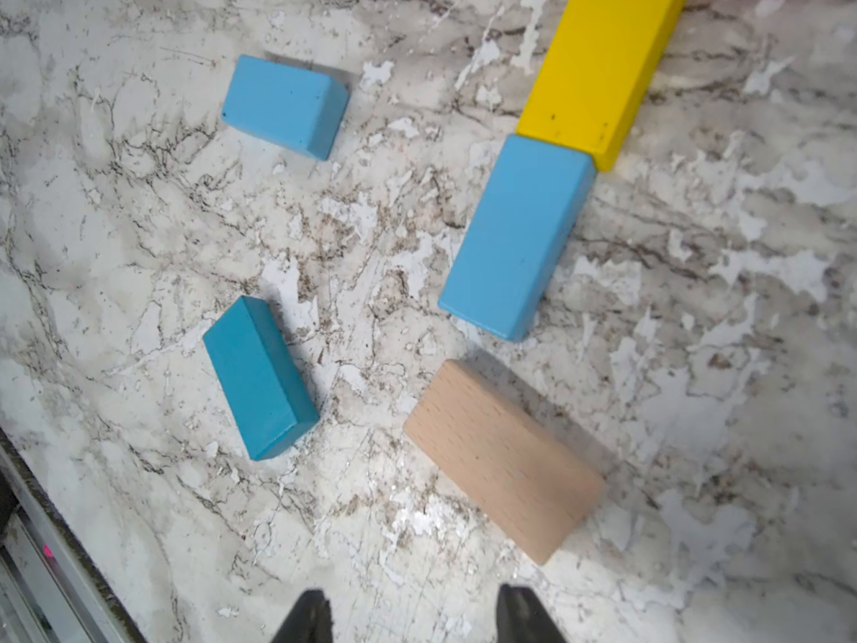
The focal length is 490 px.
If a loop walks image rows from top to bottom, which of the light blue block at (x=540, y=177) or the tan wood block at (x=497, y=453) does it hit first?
The light blue block

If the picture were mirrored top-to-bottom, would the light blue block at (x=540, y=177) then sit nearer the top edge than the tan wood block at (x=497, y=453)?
No

